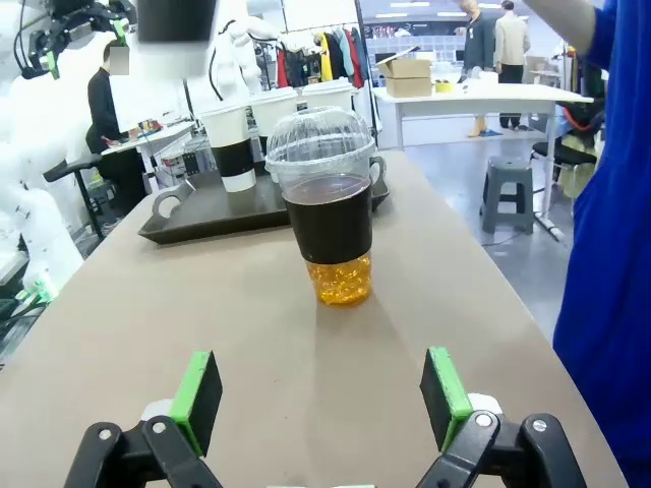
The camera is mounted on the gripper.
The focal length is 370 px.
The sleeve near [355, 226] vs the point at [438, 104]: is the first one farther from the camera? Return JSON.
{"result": false}
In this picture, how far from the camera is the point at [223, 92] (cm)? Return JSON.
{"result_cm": 206.3}
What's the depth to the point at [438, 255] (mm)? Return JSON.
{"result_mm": 402}
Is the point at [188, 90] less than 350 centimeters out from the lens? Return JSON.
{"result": true}
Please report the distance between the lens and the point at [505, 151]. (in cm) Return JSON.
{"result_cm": 349.5}
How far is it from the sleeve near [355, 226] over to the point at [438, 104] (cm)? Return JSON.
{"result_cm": 153.7}
